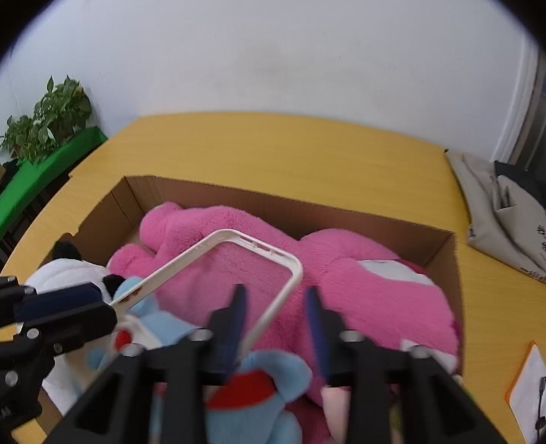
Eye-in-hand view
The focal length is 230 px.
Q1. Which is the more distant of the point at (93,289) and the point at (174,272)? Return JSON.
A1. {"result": "point at (174,272)"}

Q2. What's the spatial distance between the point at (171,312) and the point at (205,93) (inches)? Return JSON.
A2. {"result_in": 29.1}

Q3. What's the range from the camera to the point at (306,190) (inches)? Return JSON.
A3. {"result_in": 15.7}

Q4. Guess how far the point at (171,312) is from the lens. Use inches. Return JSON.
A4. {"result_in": 5.2}

